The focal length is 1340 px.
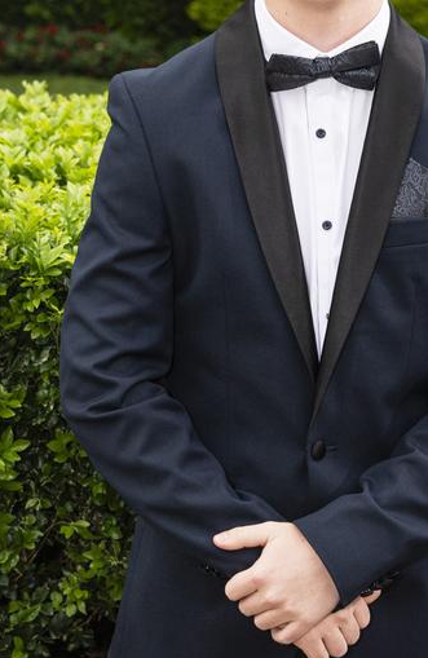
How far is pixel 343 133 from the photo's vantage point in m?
2.51

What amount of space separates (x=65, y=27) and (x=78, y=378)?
17.7 meters

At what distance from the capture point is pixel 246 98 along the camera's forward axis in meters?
2.48

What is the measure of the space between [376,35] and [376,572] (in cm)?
100

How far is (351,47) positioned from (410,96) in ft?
0.48

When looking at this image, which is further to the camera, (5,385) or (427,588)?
(5,385)

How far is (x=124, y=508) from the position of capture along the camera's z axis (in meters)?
3.21

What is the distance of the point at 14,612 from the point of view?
3.27 meters

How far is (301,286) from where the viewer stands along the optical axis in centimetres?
245

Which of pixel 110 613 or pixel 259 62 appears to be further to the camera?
pixel 110 613

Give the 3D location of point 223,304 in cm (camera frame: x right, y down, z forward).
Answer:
(2, -5, 249)

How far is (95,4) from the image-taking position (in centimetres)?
1962

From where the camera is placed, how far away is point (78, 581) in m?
3.25

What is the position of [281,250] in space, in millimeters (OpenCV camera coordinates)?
(123, -144, 2438)

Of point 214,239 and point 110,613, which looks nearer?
point 214,239

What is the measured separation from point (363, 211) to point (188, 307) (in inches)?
14.8

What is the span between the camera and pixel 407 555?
236 centimetres

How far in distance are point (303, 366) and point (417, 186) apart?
398mm

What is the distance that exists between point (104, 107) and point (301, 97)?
2.27 meters

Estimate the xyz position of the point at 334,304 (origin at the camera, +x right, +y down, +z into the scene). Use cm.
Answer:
(22, -5, 245)

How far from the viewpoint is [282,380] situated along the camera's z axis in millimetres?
2501
